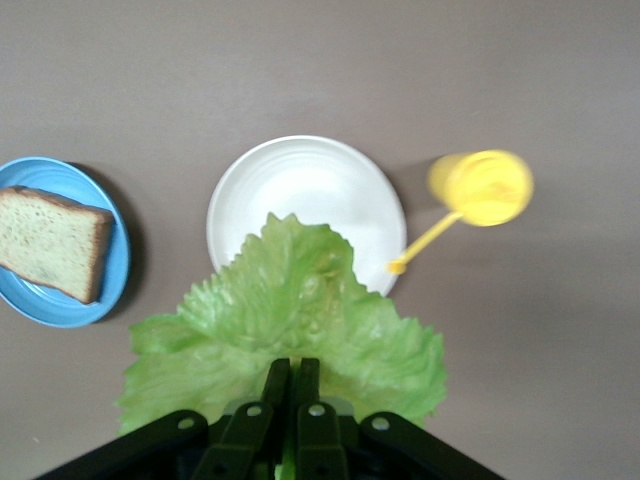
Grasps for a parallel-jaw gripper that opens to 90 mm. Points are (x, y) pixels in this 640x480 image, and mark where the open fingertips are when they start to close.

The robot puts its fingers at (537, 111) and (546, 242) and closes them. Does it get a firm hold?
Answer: No

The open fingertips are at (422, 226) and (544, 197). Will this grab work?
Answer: Yes

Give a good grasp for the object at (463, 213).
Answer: [[423, 175], [517, 230]]

